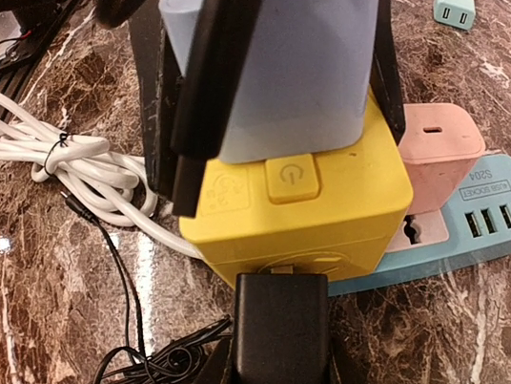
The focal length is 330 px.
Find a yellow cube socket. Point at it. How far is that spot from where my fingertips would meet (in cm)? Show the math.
Where the fingertips would meet: at (281, 351), depth ~ 9.4 cm
Yellow cube socket: at (321, 212), depth ~ 7.6 cm
Forward = object depth - fingertip depth = 7.6 - 9.4 = -1.8 cm
Right of the fingertips ~ 0.9 cm
Down from the fingertips ~ -4.6 cm
Straight-line distance = sqrt(forward**2 + right**2 + down**2) = sqrt((-1.8)**2 + 0.9**2 + (-4.6)**2) = 5.0 cm
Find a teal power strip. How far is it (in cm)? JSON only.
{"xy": [493, 215], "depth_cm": 13.5}
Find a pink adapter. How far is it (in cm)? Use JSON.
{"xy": [442, 143], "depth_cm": 10.6}
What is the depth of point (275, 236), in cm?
7.8
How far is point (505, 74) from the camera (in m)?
0.23
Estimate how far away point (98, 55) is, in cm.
28.1
